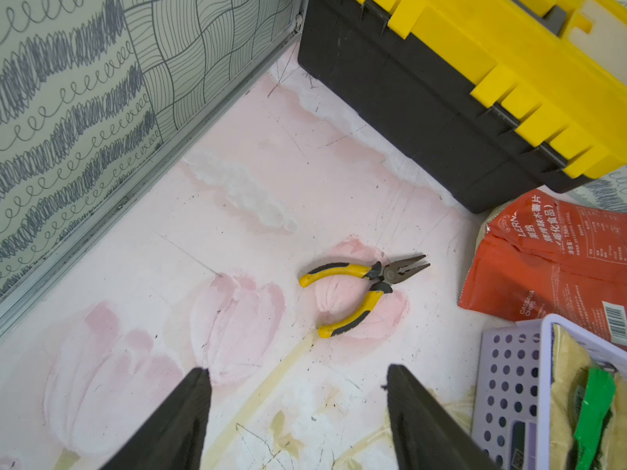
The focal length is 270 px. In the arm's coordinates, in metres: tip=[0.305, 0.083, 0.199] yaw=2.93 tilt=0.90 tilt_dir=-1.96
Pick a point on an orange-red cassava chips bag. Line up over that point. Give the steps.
Orange-red cassava chips bag: at (561, 254)
Going straight down, the gripper lands at: (258, 365)
Offset right in the picture ≈ 0.401 m
Offset up in the picture ≈ 0.122 m
Picture right, in the arm's axes = (cos(yaw), sin(yaw)) = (cos(2.93), sin(2.93)) = (-0.978, 0.210)
Picture up, in the arm's axes = (-sin(yaw), cos(yaw)) = (-0.210, -0.978)
Move = offset right · picture right + offset up · picture up = 0.401 · (-0.978, 0.210) + 0.122 · (-0.210, -0.978) = (-0.418, -0.035) m
Goal = tip + move = (0.305, 0.083) + (-0.418, -0.035) = (-0.113, 0.048) m
Distance to move = √((-0.418)² + (-0.035)²) = 0.419 m
Already lined up (within 0.02 m)? 0.419 ≥ 0.02, so no
